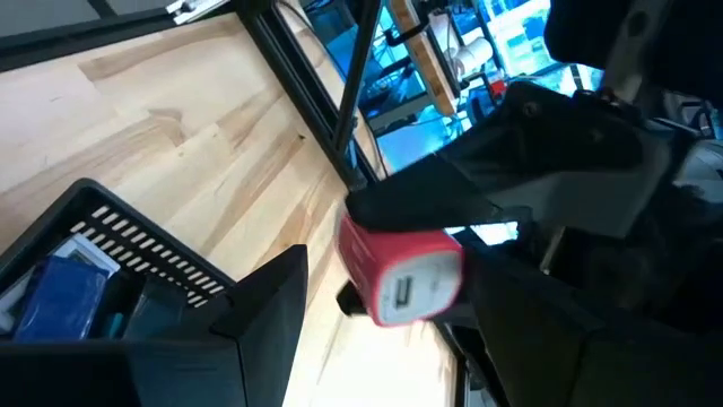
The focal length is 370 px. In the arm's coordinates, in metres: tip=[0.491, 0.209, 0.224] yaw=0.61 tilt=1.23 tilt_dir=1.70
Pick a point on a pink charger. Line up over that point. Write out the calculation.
Pink charger: at (402, 265)
Going straight down, the gripper lands at: (395, 263)
Offset right in the image ~ -0.008 m
Offset up in the image ~ -0.006 m
Image right, in the arm's axes = (cos(yaw), sin(yaw)) = (cos(0.61), sin(0.61)) = (0.820, 0.573)
Image up, in the arm's axes = (-sin(yaw), cos(yaw)) = (-0.573, 0.820)
Move = offset right * image right + offset up * image up = -0.008 * (0.820, 0.573) + (-0.006) * (-0.573, 0.820) = (-0.003, -0.010) m
Goal = tip + move = (0.491, 0.209) + (-0.003, -0.010) = (0.488, 0.199) m
Length of the move = sqrt((-0.003)**2 + (-0.010)**2) = 0.010 m
Lined up before the move (within 0.02 m)? 0.010 < 0.02, so yes
